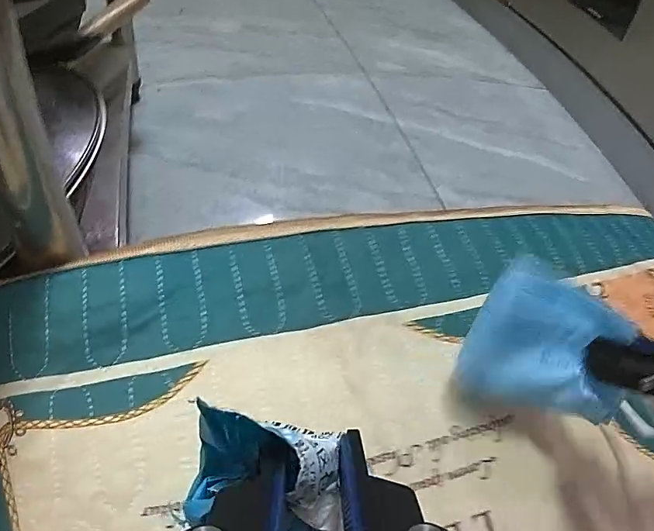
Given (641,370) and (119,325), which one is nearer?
(641,370)

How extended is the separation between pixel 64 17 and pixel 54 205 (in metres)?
0.41

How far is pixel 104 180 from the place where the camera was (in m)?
0.43

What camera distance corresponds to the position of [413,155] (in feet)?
2.31

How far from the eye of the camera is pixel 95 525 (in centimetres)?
15.1

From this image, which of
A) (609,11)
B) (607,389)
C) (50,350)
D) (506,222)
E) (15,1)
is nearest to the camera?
(607,389)

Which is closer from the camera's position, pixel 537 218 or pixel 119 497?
pixel 119 497

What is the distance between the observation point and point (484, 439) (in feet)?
0.65

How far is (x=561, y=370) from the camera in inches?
7.03

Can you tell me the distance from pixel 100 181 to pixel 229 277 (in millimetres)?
283

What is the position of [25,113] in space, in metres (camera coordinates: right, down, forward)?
(-0.124, -0.069, 0.166)

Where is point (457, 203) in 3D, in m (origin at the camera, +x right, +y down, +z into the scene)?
(0.181, -0.090, 0.649)

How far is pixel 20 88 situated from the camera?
0.16 m

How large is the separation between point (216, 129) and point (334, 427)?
0.59m

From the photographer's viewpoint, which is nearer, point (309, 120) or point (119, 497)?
point (119, 497)

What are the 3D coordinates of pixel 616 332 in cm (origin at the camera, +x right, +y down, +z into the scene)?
(12.1, 2.4, 17.2)

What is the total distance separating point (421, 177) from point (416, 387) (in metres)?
0.51

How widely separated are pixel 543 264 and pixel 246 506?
9.49 inches

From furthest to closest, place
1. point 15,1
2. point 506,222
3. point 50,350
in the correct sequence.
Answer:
point 15,1, point 506,222, point 50,350

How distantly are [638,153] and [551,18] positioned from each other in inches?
14.99

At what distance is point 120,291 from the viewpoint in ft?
0.69

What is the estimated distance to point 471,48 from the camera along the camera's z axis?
1.03m

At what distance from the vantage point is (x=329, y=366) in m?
0.21
